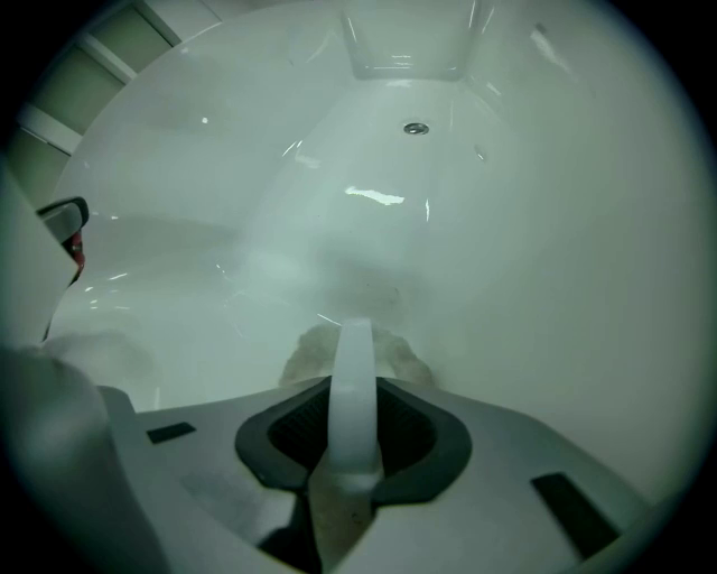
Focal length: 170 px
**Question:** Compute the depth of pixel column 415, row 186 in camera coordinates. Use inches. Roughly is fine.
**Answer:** 12 in.

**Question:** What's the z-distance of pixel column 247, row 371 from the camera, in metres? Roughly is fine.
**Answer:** 0.29 m.

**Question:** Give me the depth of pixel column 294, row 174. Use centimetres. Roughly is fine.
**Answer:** 38 cm.

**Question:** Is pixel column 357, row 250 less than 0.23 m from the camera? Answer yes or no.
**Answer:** No.

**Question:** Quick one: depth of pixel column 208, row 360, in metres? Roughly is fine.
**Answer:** 0.31 m.

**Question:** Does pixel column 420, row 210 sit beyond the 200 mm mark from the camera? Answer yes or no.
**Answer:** Yes.

